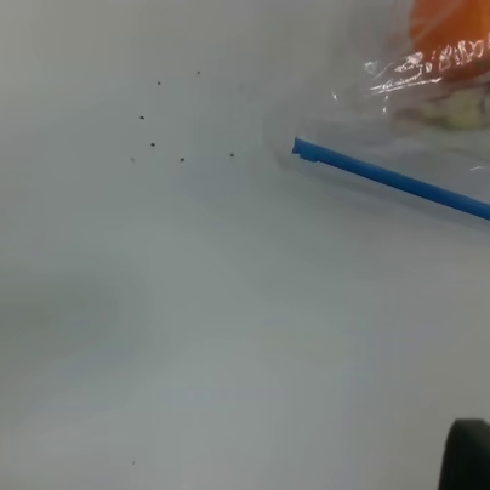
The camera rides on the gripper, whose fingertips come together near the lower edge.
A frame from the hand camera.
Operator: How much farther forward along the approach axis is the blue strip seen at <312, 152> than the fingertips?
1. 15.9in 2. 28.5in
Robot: 1
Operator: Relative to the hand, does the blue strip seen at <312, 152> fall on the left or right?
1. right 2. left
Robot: 1
